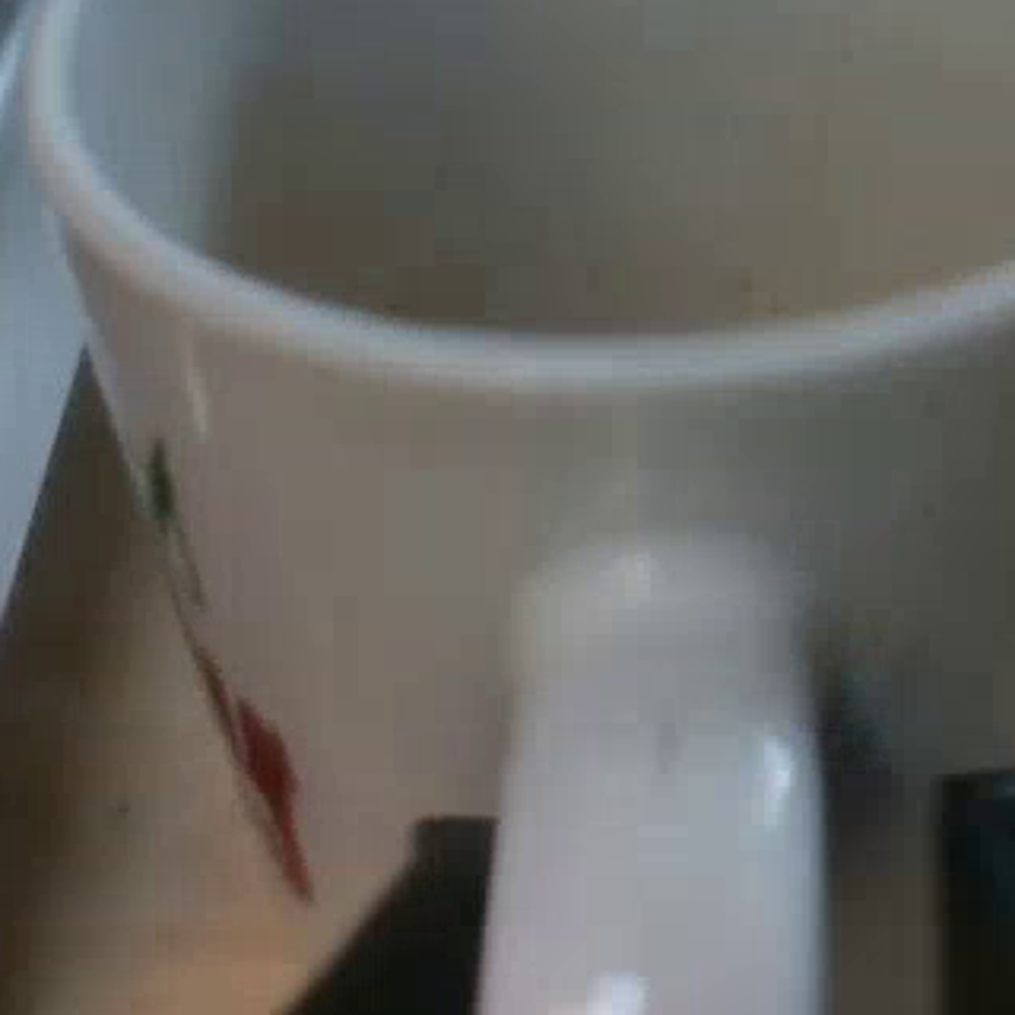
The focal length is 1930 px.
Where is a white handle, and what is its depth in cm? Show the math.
Location: (648, 1007)
Opposite edges: (493, 882), (819, 889)
Size in pixels = √((819 - 493)² + (889 - 882)²) = 326 px
Actual size ≈ 1.5 cm
Depth = focal length × actual size / size in pixels = 1930 × 1.5 / 326 = 8.9 cm
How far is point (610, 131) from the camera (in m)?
0.17
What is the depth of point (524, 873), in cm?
8.9
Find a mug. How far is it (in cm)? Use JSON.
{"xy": [658, 191], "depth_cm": 17.7}
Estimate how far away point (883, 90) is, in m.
0.17
